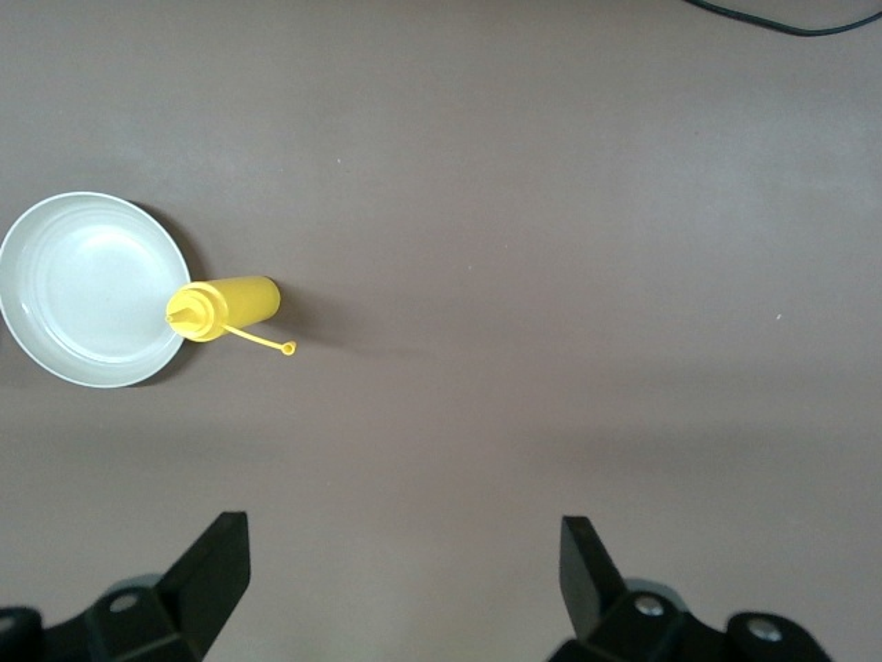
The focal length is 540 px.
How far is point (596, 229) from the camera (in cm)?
53.9
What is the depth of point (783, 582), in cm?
60.1
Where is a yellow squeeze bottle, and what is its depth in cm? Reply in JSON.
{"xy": [210, 309], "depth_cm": 41.1}
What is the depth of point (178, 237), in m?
0.548
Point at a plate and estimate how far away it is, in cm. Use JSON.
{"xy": [93, 269], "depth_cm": 54.8}
